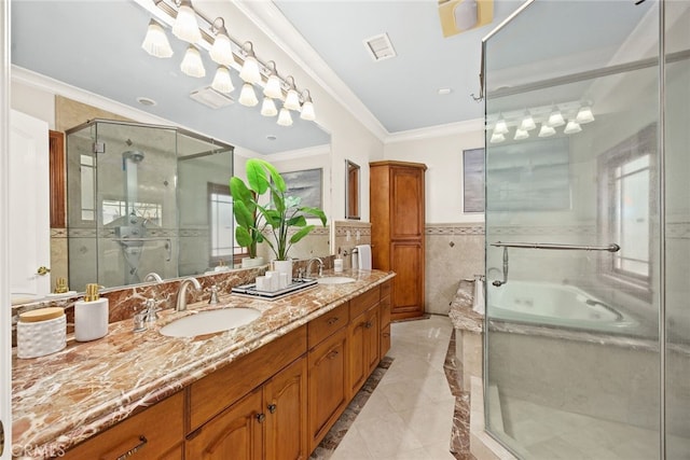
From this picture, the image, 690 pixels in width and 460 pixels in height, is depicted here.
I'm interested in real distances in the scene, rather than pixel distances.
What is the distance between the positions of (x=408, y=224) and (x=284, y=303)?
2.58 meters

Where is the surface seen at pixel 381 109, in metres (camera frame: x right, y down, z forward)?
(0.43, -1.42, 3.20)

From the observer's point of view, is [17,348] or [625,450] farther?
[625,450]

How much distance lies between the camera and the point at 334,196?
2568 millimetres

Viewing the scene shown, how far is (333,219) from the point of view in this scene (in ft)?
8.41

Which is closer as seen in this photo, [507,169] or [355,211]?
[507,169]

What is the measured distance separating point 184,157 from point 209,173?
144 millimetres

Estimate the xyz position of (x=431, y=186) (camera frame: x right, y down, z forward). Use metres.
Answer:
(1.23, -0.61, 3.85)

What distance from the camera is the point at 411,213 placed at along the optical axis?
3609 mm

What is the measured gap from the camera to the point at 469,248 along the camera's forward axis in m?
3.60

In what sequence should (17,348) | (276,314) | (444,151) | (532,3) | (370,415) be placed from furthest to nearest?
(444,151)
(370,415)
(532,3)
(276,314)
(17,348)

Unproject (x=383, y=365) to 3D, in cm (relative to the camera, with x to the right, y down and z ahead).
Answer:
(34, 119, 239)

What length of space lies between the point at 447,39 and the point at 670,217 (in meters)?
1.75

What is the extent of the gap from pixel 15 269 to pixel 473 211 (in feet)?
12.7

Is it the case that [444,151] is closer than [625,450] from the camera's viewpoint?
No

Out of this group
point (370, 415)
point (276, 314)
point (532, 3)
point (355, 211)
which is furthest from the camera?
point (355, 211)

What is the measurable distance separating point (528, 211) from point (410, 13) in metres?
1.48

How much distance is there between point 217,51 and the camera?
1384 millimetres

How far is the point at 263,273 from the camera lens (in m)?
1.78

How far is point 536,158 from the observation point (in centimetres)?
149

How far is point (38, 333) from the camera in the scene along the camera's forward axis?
2.45 feet

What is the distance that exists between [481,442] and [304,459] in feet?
2.99

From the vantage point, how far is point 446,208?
148 inches
